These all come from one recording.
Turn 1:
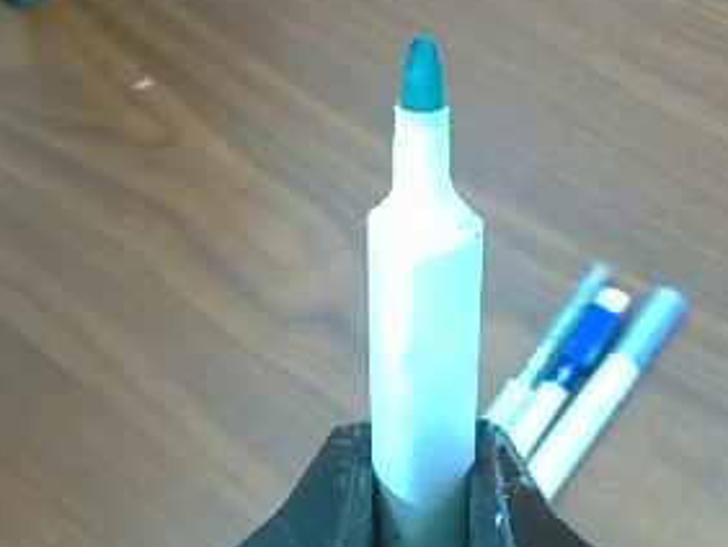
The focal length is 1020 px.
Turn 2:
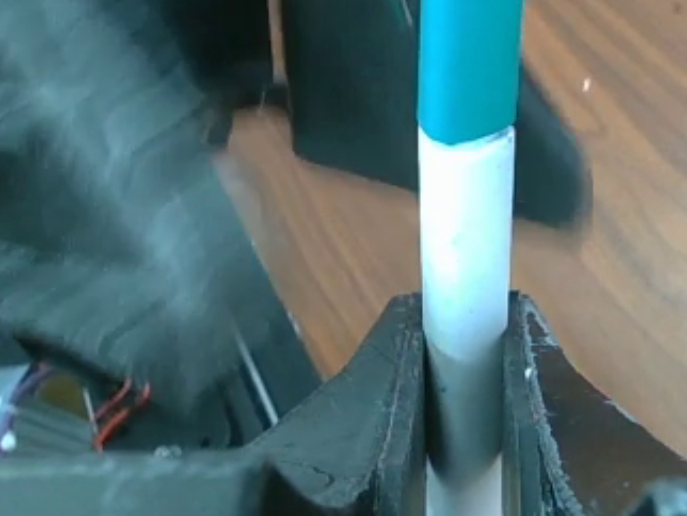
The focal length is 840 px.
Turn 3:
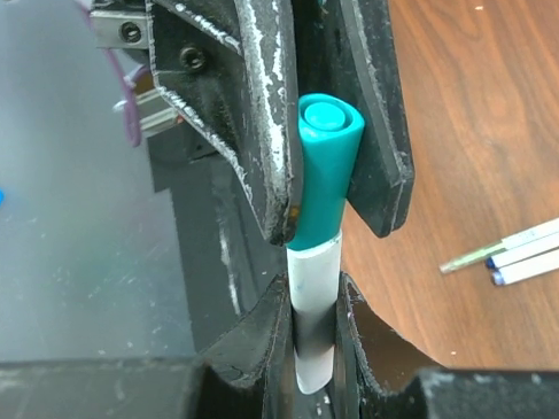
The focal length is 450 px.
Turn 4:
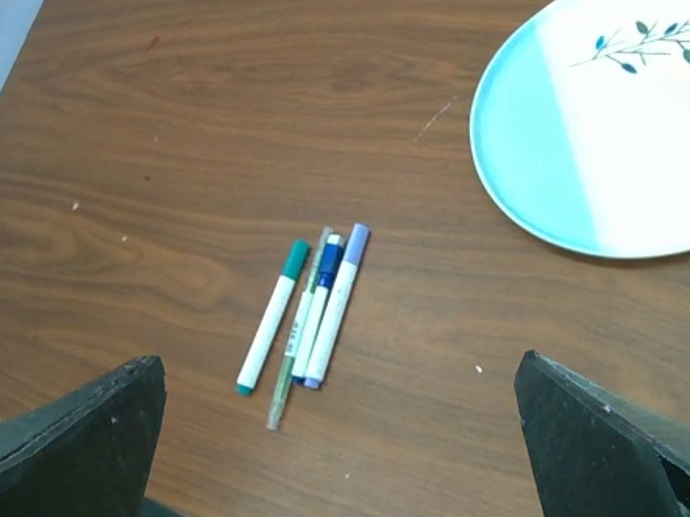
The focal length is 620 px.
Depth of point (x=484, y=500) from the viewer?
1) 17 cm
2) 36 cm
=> 2
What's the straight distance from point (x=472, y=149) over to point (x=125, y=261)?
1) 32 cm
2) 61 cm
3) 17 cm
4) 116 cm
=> 1
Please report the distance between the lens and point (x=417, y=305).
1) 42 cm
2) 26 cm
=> 1
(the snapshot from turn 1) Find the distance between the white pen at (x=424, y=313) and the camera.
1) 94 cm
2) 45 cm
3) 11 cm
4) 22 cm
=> 3
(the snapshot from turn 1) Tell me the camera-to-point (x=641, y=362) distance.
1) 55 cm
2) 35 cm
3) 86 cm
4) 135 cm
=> 2
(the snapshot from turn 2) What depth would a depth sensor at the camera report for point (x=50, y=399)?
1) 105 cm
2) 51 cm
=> 2
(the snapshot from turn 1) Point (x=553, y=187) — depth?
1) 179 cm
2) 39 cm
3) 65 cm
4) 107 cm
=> 2
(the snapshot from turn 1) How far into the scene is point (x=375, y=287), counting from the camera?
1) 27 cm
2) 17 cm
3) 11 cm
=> 3
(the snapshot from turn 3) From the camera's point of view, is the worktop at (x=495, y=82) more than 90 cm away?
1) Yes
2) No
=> 2
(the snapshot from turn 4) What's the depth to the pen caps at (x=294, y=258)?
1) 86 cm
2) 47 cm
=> 2
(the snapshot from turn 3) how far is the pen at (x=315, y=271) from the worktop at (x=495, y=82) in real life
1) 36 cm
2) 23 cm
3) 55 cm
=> 1
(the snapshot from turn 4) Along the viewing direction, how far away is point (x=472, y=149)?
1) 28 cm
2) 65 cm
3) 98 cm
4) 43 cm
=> 4
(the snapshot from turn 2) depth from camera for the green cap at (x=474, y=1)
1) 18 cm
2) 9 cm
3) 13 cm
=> 2
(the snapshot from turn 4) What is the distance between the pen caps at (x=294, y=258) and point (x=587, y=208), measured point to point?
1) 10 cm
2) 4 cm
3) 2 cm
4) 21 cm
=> 4
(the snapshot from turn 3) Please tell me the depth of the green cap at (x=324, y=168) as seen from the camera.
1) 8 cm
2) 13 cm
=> 1
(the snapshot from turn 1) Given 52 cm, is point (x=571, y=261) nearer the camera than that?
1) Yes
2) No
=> 1
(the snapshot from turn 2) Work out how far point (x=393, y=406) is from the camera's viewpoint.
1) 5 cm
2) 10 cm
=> 2
